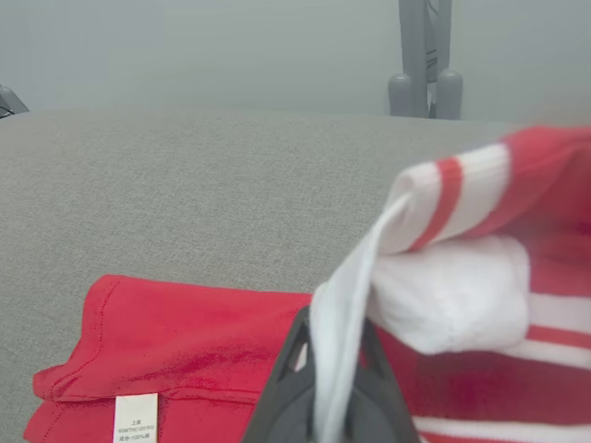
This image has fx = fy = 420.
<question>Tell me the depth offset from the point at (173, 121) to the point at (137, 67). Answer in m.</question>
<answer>About 0.357 m</answer>
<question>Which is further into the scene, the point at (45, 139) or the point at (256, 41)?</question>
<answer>The point at (256, 41)</answer>
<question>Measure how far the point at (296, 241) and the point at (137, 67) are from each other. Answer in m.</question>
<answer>About 0.701 m</answer>
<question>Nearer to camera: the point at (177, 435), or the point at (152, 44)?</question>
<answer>The point at (177, 435)</answer>
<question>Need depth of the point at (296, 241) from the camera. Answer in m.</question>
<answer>About 0.318 m</answer>
